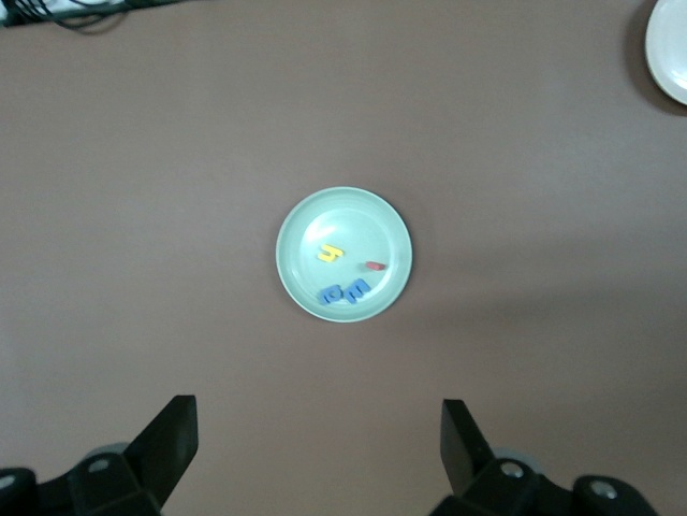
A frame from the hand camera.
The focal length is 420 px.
**What's the z-distance of the surface at (385, 210) from the camera? Spell it out.**
Twenty-four inches

**Find the real distance, not the image one, between the surface at (345, 98) and the surface at (541, 191). Spell it out.**
Thirteen inches

**From the camera, how far is the surface at (643, 380)? Spell it out.**
Twenty-five inches

**What depth does the camera see the surface at (345, 98) at? Spell it out.**
Twenty-four inches

